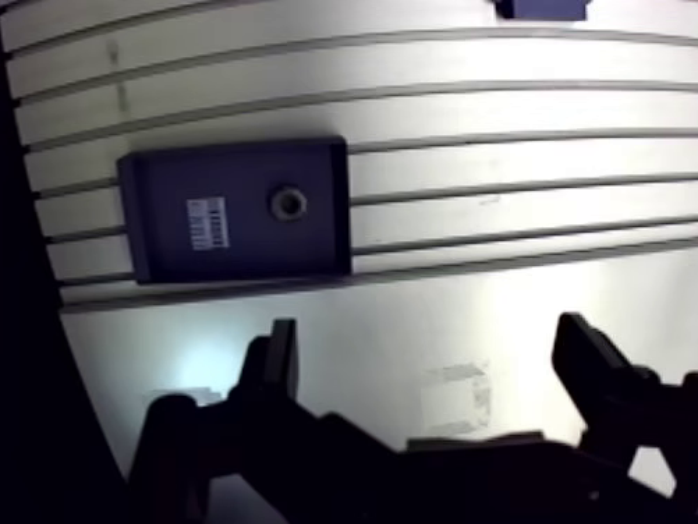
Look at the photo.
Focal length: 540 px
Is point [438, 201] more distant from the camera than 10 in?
yes
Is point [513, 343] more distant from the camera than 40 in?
no
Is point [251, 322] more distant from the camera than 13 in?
yes
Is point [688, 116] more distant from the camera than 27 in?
no
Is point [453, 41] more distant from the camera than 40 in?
no
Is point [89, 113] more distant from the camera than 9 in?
yes
